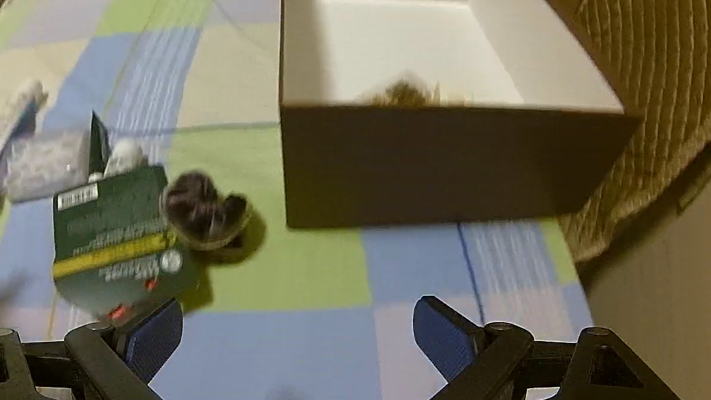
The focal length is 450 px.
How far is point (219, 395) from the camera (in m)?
0.25
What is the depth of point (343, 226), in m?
0.32
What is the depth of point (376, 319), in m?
0.28
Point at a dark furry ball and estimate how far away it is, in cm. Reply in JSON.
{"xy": [206, 216], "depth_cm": 28.2}
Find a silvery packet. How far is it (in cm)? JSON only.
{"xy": [49, 165], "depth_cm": 33.6}
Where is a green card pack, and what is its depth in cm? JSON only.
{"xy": [117, 237], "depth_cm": 27.5}
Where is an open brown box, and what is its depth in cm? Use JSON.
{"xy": [444, 165], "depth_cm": 26.3}
